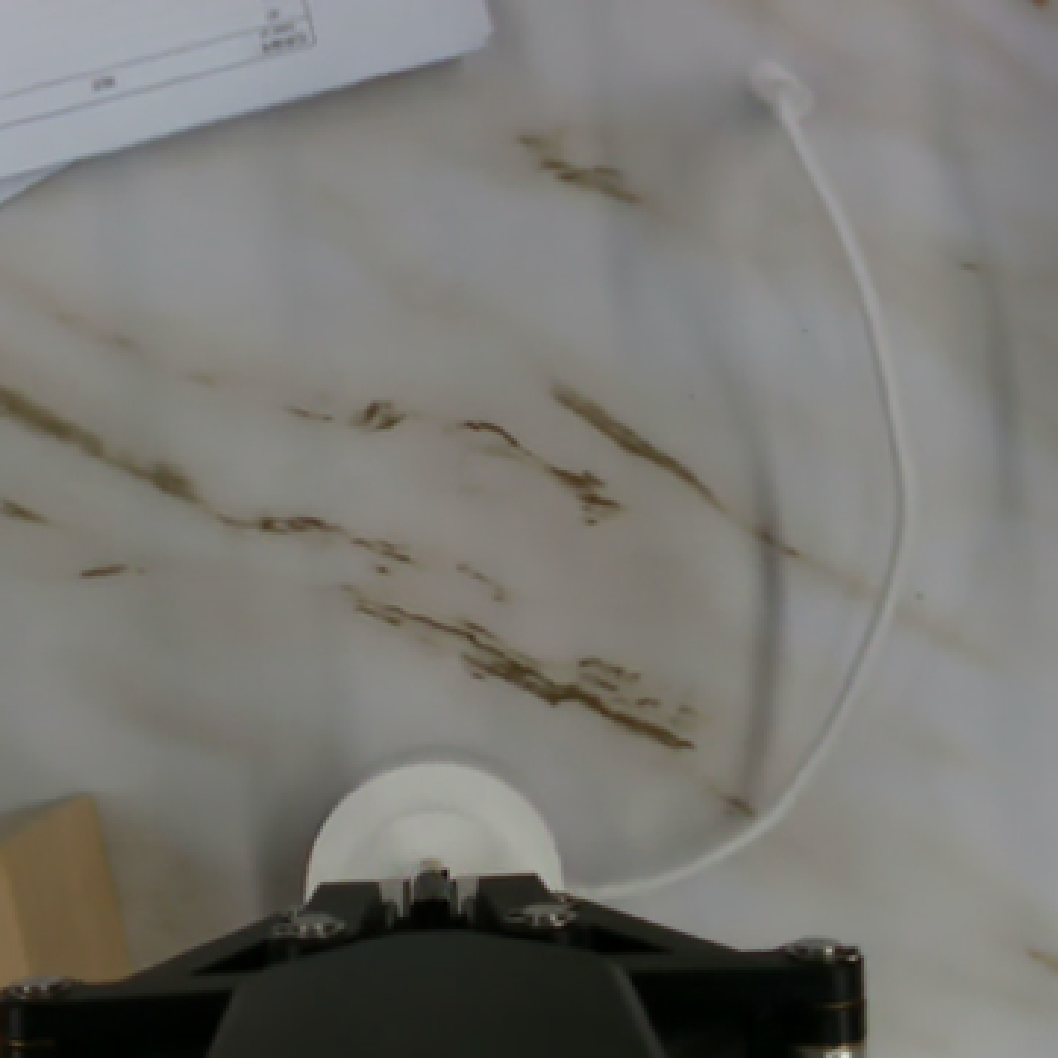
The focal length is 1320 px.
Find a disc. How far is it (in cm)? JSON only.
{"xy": [436, 809], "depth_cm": 30.3}
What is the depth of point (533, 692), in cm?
32.2
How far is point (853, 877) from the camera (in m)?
0.320
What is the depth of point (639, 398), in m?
0.323
